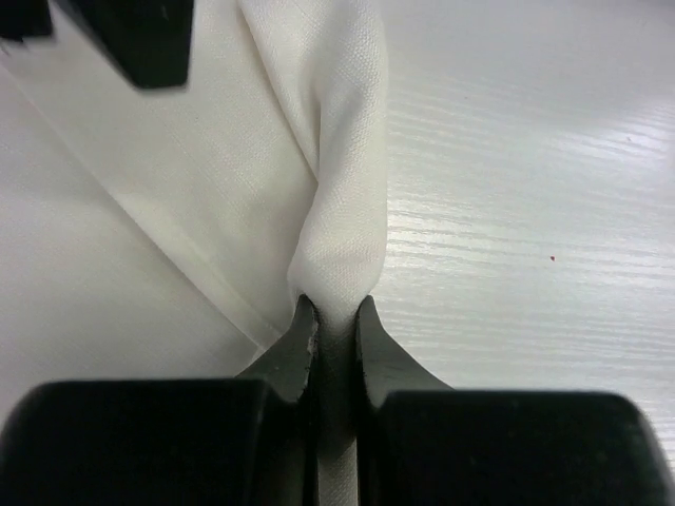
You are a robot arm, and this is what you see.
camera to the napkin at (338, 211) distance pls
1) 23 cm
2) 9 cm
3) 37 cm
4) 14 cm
4)
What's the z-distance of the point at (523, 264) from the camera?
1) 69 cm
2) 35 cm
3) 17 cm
3)
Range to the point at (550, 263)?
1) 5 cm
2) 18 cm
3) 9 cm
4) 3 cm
2)
